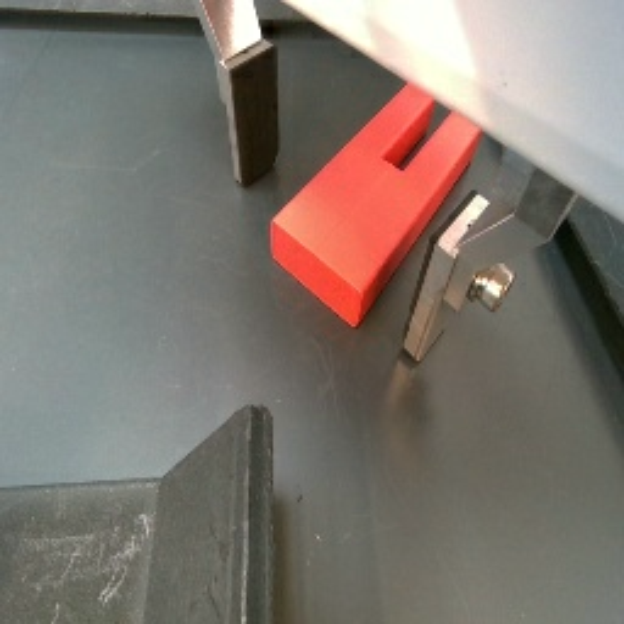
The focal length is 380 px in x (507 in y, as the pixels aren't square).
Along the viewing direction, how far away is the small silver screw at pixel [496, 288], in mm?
Roughly 100 mm.
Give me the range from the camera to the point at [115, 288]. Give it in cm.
Roughly 13.8 cm.
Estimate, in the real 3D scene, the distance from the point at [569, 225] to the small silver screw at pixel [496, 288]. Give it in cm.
Roughly 8.0 cm.
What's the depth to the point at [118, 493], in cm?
Roughly 9.9 cm.
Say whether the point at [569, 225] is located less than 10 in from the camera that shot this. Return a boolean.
True
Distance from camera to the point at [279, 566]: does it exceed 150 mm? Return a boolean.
False
